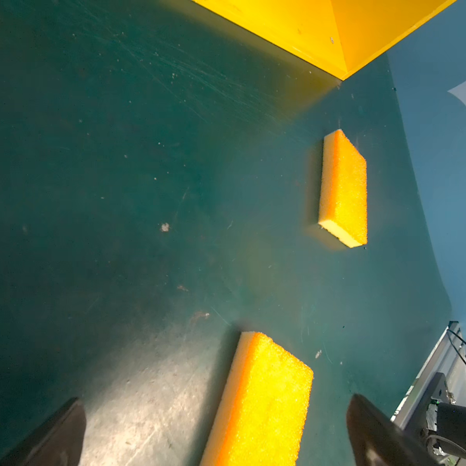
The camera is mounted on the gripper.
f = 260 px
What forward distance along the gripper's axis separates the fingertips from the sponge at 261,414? 4.8 centimeters.
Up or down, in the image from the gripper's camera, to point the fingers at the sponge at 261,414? Down.
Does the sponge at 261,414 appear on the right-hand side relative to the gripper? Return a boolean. True
